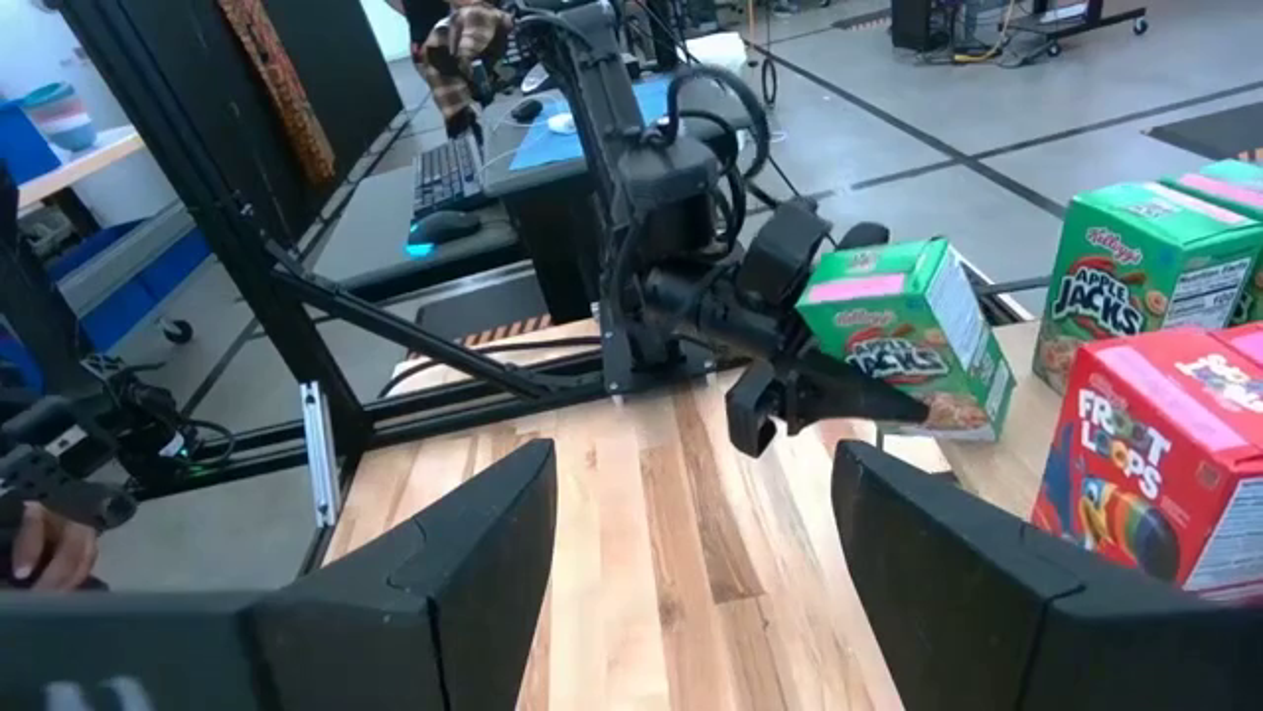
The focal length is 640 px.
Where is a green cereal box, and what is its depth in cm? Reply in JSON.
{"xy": [889, 305], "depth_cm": 33.8}
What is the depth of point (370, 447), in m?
0.750
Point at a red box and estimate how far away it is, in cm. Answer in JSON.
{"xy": [1151, 492], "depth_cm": 21.3}
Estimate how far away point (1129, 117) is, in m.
3.069
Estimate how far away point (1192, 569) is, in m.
0.206
